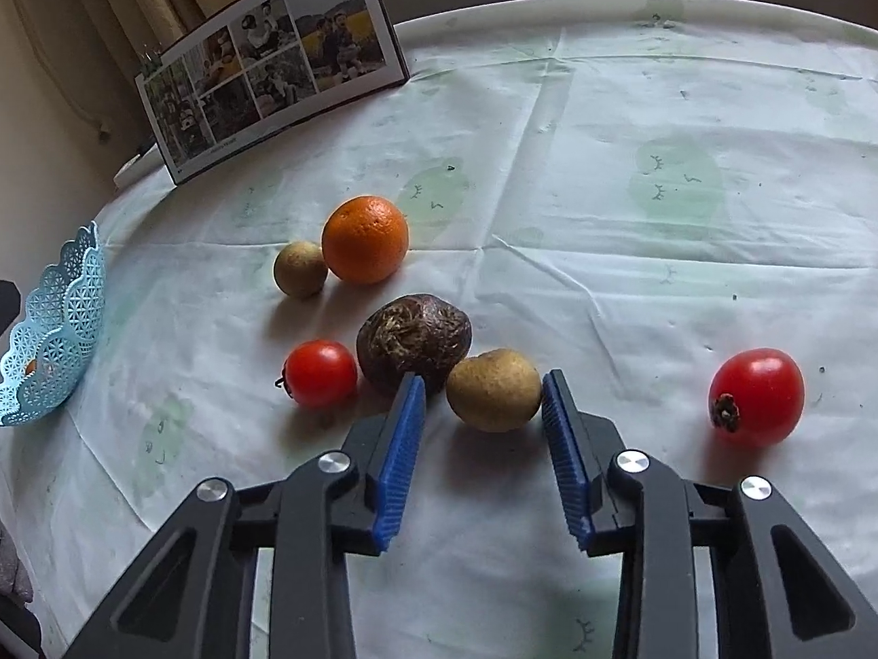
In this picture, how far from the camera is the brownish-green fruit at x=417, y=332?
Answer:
13 cm
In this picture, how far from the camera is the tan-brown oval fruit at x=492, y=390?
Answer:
11 cm
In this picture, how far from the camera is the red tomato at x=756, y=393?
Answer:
9 cm
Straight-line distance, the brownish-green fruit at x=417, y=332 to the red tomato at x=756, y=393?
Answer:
10 cm
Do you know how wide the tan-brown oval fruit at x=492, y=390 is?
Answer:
3 cm
